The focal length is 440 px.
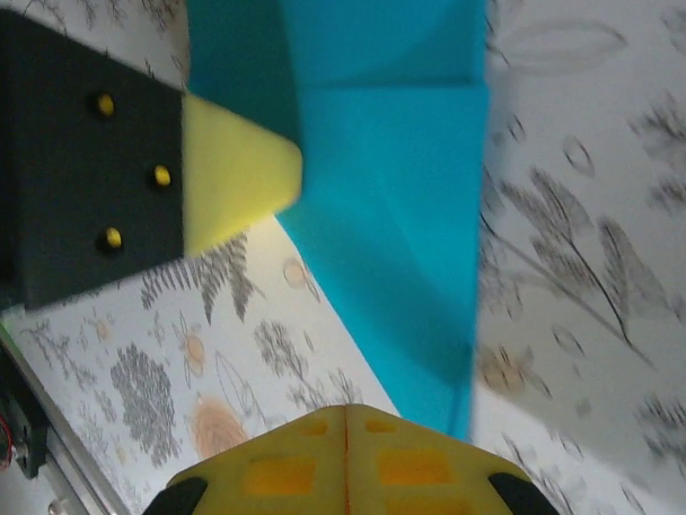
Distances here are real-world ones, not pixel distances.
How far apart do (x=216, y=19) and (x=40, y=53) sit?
0.220 ft

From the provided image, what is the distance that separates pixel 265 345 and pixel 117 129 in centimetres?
8.4

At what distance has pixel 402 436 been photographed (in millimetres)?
75

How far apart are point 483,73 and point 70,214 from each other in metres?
0.088

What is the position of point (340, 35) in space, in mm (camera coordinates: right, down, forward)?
(-1, -55, 108)

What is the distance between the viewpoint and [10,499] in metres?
0.390

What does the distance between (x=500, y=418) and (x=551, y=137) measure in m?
0.063

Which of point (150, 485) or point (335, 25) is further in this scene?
point (150, 485)

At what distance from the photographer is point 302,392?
0.463ft

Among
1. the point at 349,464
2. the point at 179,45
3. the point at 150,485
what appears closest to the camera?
the point at 349,464

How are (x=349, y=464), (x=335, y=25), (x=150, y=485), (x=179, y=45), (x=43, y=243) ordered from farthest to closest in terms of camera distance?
(x=150, y=485), (x=179, y=45), (x=335, y=25), (x=43, y=243), (x=349, y=464)

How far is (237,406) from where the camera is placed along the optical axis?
0.164m

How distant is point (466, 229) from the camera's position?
98mm

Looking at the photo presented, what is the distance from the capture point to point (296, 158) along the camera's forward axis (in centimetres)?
11.9

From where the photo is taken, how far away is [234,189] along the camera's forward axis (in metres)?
0.102

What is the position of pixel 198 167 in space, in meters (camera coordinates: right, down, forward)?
(-0.031, -0.019, 0.094)

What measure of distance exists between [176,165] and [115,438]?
20.9 centimetres

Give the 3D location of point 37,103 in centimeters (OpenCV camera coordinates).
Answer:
(-5.6, -2.8, 8.0)

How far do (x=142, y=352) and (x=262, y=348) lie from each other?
3.32 inches

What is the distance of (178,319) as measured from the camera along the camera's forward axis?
17.7 centimetres

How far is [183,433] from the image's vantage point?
0.193 meters

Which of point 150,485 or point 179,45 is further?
point 150,485

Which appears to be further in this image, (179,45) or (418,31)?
(179,45)
